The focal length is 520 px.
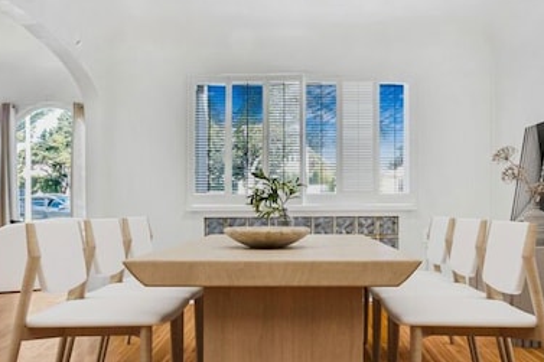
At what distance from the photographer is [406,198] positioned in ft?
16.0

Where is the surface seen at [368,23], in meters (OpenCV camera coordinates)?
(0.87, -1.40, 4.73)

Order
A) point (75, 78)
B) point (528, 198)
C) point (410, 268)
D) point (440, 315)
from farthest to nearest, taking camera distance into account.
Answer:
point (75, 78), point (528, 198), point (440, 315), point (410, 268)

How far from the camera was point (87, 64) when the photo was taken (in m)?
4.50

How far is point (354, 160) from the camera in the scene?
4914 mm

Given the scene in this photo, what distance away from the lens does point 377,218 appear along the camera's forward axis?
16.0ft

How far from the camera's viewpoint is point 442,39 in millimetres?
4919

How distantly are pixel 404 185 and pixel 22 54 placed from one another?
5748mm

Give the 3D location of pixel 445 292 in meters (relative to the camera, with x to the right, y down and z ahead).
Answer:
(0.85, 0.55, 2.51)

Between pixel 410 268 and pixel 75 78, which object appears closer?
pixel 410 268

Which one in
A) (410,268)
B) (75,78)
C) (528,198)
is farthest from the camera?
(75,78)

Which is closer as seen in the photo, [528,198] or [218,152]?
[528,198]

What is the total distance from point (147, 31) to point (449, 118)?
291 centimetres

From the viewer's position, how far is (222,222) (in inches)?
194

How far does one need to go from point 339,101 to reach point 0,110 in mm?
6166

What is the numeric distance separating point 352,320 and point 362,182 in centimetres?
310

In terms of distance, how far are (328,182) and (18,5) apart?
111 inches

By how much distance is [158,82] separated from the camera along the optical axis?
5.06 metres

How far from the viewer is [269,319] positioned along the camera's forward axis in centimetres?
191

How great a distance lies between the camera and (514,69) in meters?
4.37

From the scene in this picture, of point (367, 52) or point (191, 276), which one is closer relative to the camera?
point (191, 276)

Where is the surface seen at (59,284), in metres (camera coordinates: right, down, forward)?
(-0.86, 0.43, 2.18)

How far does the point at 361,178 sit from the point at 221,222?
4.52 feet
